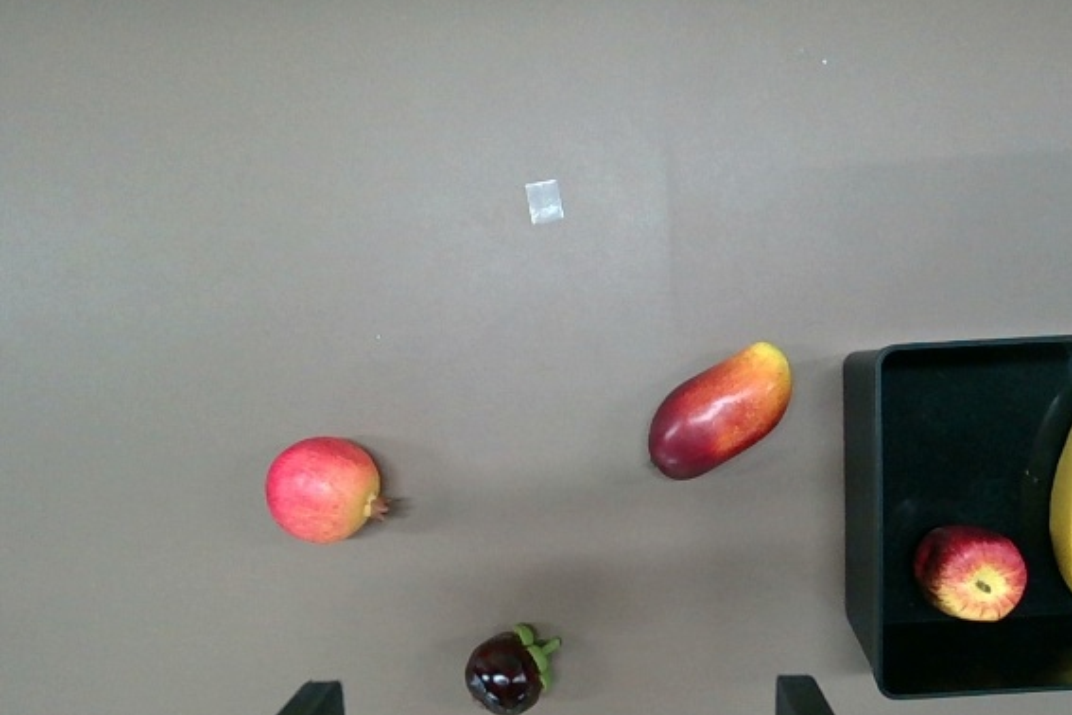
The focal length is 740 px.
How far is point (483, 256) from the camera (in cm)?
54.7
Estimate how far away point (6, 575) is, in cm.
58.5
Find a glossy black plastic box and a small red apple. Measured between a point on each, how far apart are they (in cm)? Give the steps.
Glossy black plastic box: at (955, 424), depth ~ 56.4 cm
Small red apple: at (968, 566), depth ~ 51.9 cm
Difference across the image ~ 10.1 cm
Depth difference = 56.4 - 51.9 = 4.5 cm
Total distance = sqrt(difference across the image**2 + depth difference**2) = sqrt(10.1**2 + 4.5**2) = 11.1 cm
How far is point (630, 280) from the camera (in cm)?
54.9
